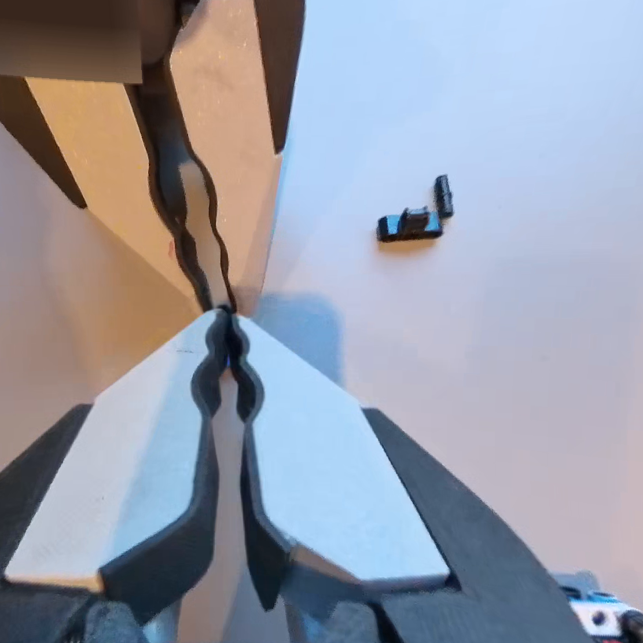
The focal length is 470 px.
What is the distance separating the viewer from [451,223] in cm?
19.8

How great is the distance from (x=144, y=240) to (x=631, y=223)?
0.18 metres

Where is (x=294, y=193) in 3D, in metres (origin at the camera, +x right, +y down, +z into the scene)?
(-0.014, -0.051, 0.197)

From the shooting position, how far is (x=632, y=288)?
7.69 inches

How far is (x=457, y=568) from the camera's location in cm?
6.8

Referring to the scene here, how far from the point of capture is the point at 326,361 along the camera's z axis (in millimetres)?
180

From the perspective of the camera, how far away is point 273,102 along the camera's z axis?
0.446 ft

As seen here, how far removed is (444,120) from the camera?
0.688 feet

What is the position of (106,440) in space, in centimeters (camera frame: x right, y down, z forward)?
(-4.0, 2.2, 7.9)

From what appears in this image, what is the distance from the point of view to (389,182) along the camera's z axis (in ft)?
0.66

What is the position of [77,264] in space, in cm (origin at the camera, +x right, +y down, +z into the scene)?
(-10.3, -2.4, 18.2)

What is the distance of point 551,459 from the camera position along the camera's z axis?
17.7 centimetres

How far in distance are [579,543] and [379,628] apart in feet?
0.46

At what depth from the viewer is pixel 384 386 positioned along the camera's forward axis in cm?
17.9
